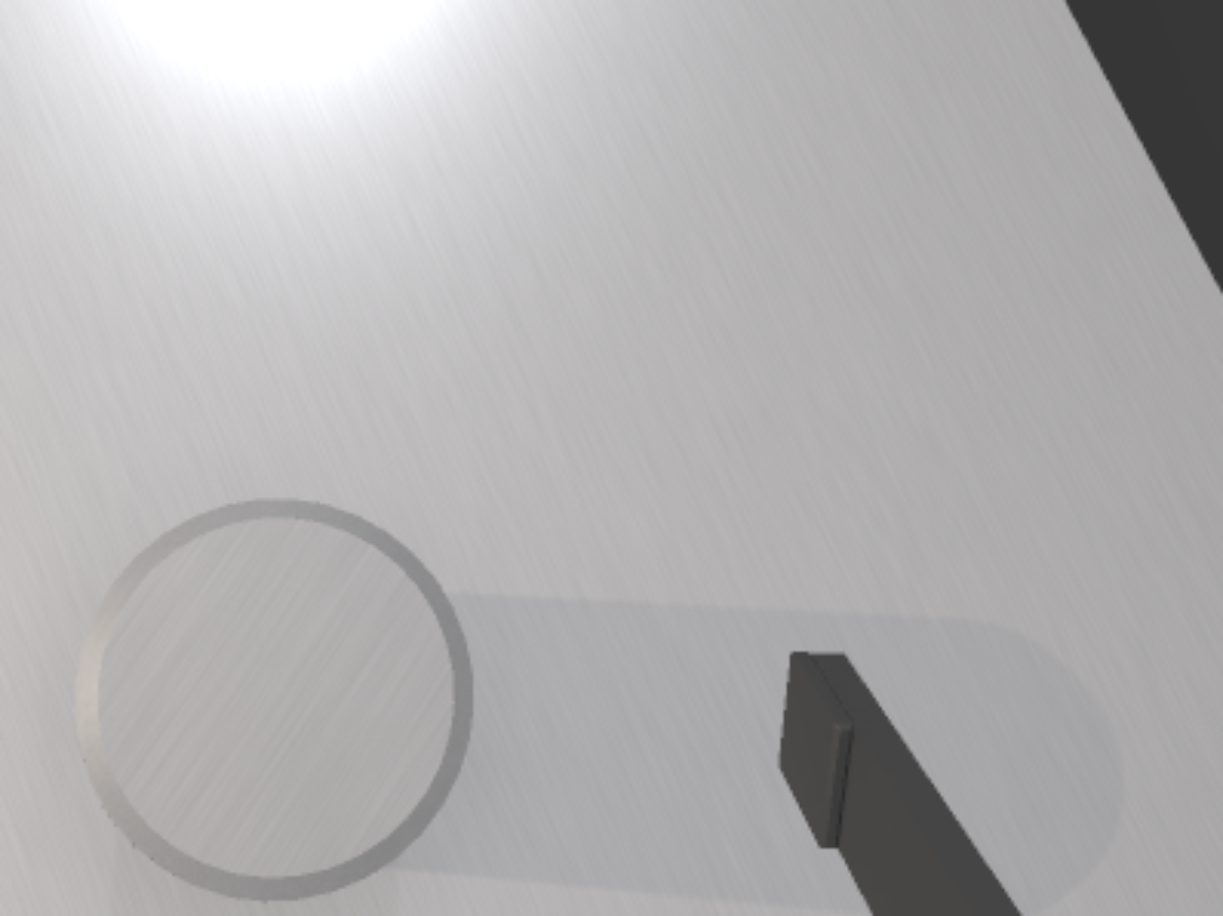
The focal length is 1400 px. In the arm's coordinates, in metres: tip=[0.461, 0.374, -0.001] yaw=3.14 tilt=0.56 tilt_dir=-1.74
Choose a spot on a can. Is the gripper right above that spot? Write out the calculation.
Can: at (275, 699)
Spot straight below the gripper: (331, 725)
Gap right in the image ≈ -0.009 m
Gap up in the image ≈ 0.004 m
Image right, in the arm's axes = (cos(yaw), sin(yaw)) = (cos(3.14), sin(3.14)) = (-1.000, 0.002)
Image up, in the arm's axes = (-sin(yaw), cos(yaw)) = (-0.002, -1.000)
Move = gap right × image right + gap up × image up = -0.009 × (-1.000, 0.002) + 0.004 × (-0.002, -1.000) = (0.009, -0.004) m
Target = tip + move = (0.461, 0.374) + (0.009, -0.004) = (0.470, 0.370) m
Length of the move = √(0.009² + (-0.004)²) = 0.010 m
Lined up (within 0.02 m)? 0.010 < 0.02, so yes
